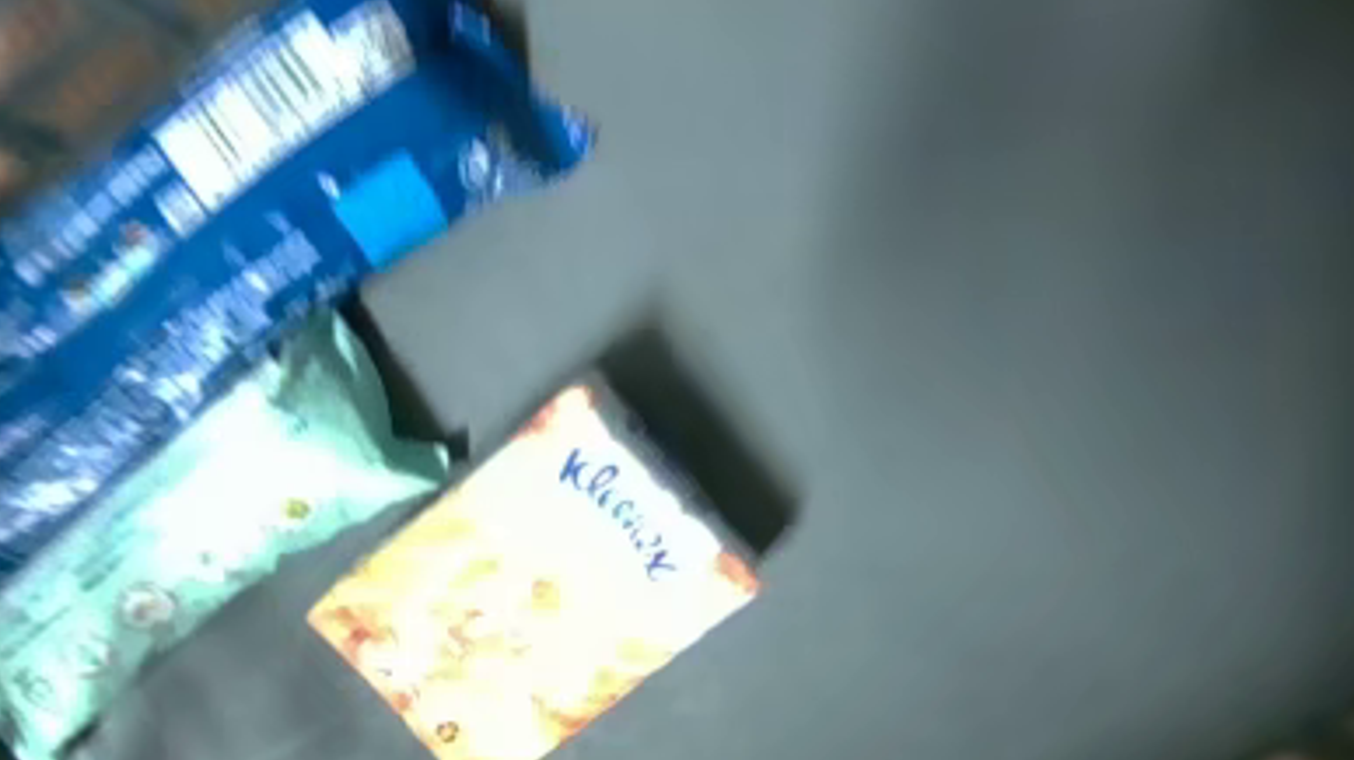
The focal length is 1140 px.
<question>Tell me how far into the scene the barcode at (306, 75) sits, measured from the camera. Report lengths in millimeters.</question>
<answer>203 millimeters.</answer>
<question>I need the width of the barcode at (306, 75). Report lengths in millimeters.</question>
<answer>19 millimeters.</answer>
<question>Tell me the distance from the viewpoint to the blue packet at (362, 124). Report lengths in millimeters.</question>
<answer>204 millimeters.</answer>
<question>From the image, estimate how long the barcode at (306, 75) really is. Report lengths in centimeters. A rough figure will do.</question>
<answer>4 centimeters.</answer>
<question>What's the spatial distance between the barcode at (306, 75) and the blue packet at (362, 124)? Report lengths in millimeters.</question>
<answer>13 millimeters.</answer>
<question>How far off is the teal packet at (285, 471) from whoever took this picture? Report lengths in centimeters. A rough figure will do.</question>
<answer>22 centimeters.</answer>
